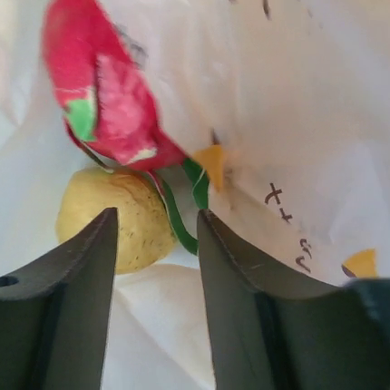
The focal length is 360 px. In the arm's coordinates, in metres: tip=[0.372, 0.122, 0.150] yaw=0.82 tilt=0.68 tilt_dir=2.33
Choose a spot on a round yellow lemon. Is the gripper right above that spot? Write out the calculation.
Round yellow lemon: pixel (133, 194)
Spot straight below the gripper: (152, 172)
Gap right in the picture ≈ -0.012 m
Gap up in the picture ≈ -0.012 m
Picture right, in the arm's axes = (cos(yaw), sin(yaw)) = (cos(0.82), sin(0.82)) = (0.682, 0.731)
Picture up, in the arm's axes = (-sin(yaw), cos(yaw)) = (-0.731, 0.682)
Move = gap right * picture right + gap up * picture up = -0.012 * (0.682, 0.731) + (-0.012) * (-0.731, 0.682) = (0.001, -0.017) m
Goal = tip + move = (0.372, 0.122) + (0.001, -0.017) = (0.373, 0.105) m
Length of the move = sqrt(0.001^2 + (-0.017)^2) = 0.017 m
Lined up (within 0.02 m)? 0.017 < 0.02, so yes
